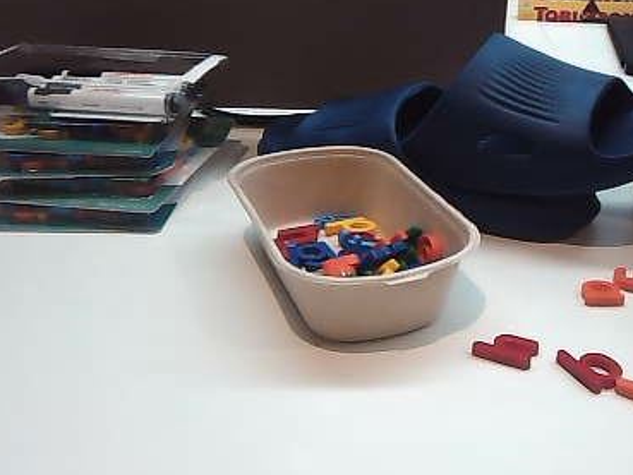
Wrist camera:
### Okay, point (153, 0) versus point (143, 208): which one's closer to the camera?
point (143, 208)

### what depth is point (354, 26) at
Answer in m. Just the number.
0.682

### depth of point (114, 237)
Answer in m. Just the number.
0.548

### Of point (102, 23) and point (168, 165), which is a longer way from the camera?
point (102, 23)

